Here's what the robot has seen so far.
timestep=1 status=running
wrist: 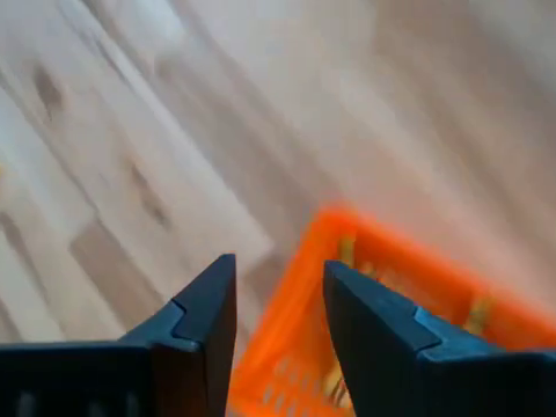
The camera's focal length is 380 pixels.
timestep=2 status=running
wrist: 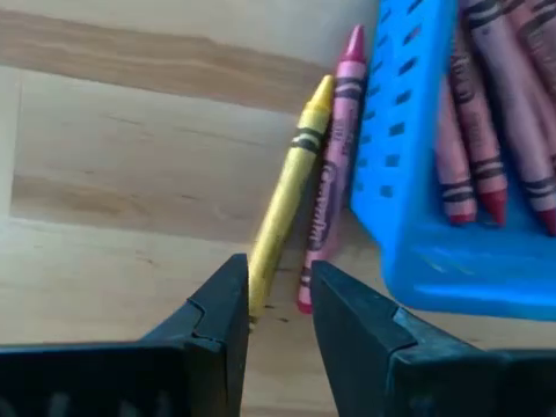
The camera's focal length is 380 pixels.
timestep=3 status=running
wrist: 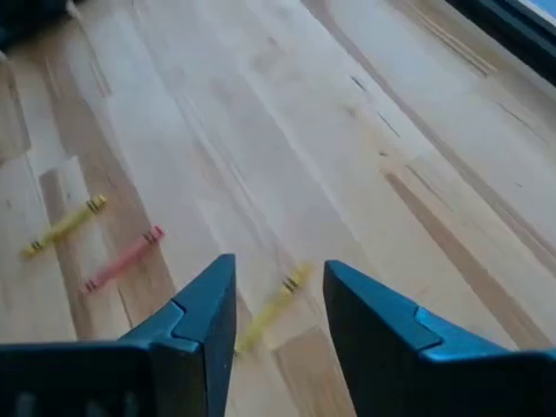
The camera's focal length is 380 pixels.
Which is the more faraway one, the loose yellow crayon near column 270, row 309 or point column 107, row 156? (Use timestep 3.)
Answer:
point column 107, row 156
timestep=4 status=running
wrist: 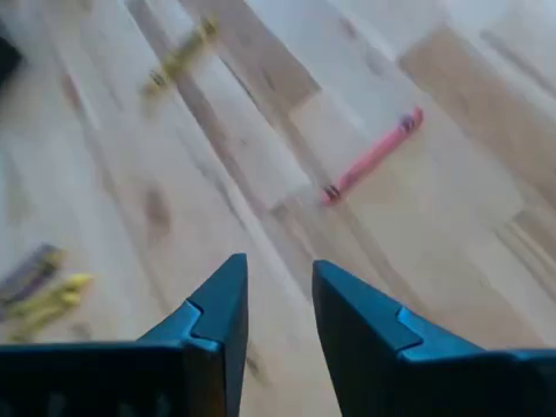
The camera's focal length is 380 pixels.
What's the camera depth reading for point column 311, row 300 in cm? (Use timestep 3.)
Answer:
26.1
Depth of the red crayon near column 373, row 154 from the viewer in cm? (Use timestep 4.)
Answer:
23.8
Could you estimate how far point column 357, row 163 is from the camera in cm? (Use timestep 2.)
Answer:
11.8
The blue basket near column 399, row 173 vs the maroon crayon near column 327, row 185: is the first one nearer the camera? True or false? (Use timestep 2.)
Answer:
True.
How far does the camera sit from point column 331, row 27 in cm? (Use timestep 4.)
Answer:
27.2
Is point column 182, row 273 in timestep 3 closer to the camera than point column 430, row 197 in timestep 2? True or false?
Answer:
False.
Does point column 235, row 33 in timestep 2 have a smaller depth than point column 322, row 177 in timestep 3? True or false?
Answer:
True.
